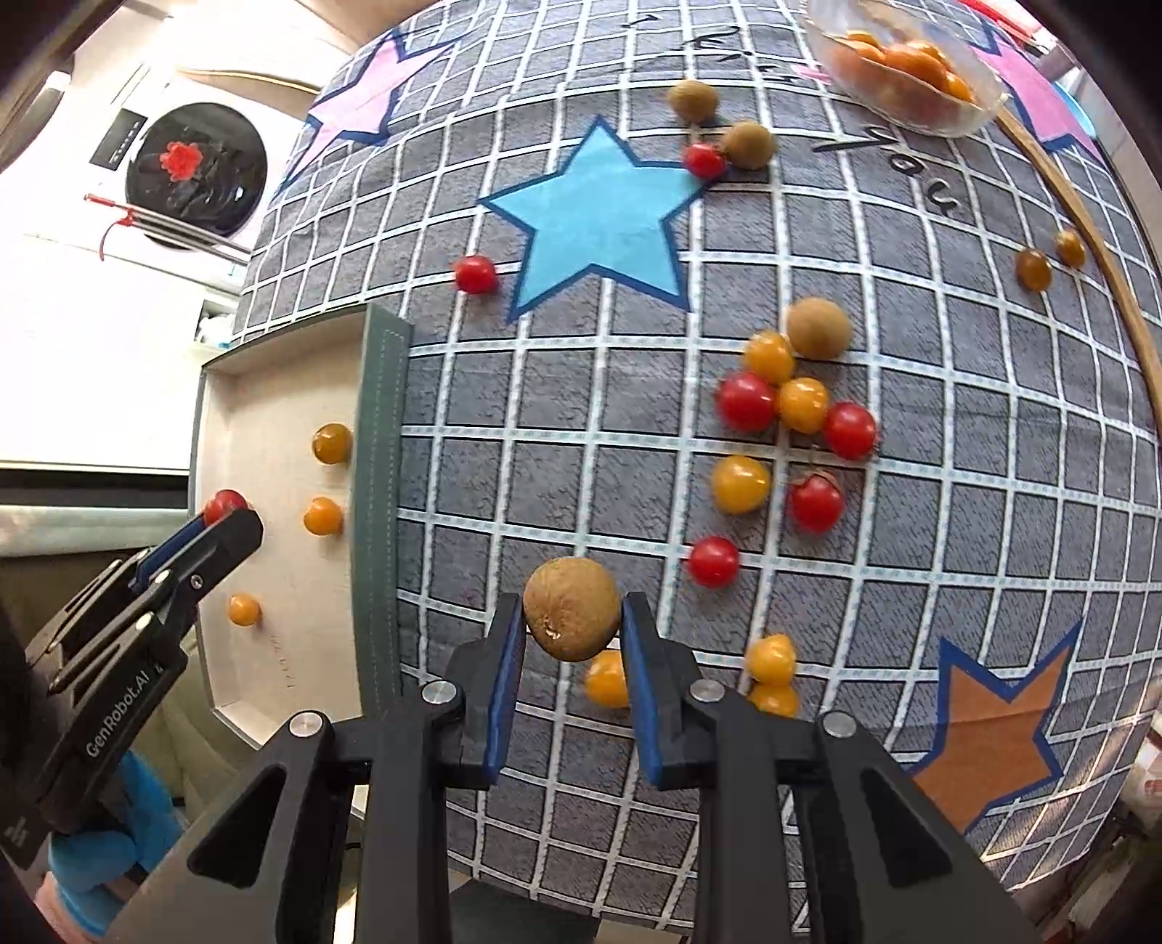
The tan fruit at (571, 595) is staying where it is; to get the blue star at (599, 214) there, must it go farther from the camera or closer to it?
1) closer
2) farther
1
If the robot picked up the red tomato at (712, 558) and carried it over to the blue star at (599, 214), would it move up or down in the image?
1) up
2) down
1
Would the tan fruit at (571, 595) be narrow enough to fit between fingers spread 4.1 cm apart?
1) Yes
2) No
1
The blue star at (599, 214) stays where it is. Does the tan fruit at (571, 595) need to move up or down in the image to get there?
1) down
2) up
2
